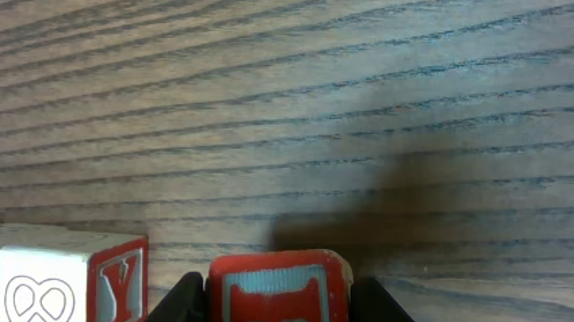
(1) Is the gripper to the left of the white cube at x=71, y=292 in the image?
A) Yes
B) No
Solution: B
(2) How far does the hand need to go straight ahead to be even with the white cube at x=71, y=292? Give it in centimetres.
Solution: 1.7 centimetres
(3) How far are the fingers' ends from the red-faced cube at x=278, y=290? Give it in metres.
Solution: 0.016 metres
